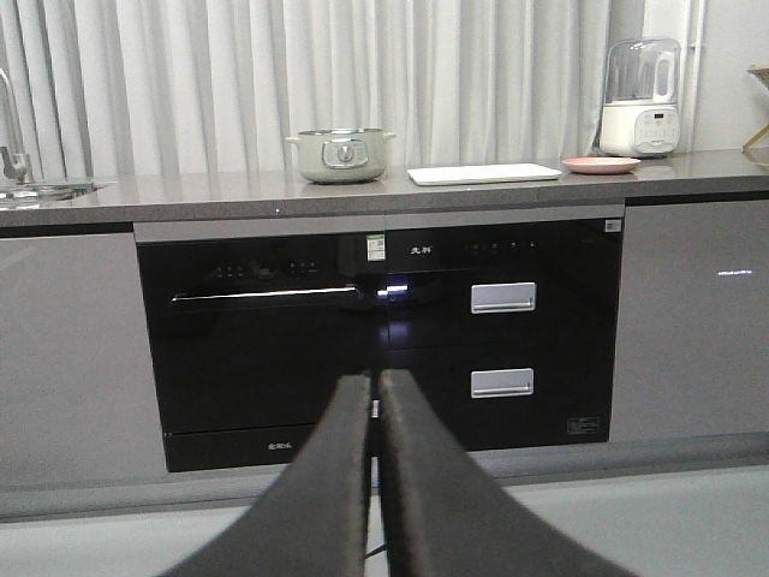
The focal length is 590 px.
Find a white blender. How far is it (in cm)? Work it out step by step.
Pixel: (641, 100)
Edges: (604, 97), (678, 98)
Apparent span = √((678 − 604)² + (98 − 97)²) = 74 px
Real span ≈ 22.5 cm
Distance from the camera = focal length × real span ÷ apparent span = 590 × 22.5 ÷ 74 = 179.4 cm
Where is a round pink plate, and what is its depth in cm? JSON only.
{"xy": [600, 166], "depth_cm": 153.5}
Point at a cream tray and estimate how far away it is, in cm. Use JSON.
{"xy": [486, 173], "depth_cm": 162.6}
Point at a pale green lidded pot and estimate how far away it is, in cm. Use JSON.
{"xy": [341, 156], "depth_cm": 152.2}
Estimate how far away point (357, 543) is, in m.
0.066
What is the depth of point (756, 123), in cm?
203.6
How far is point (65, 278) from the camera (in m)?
1.392
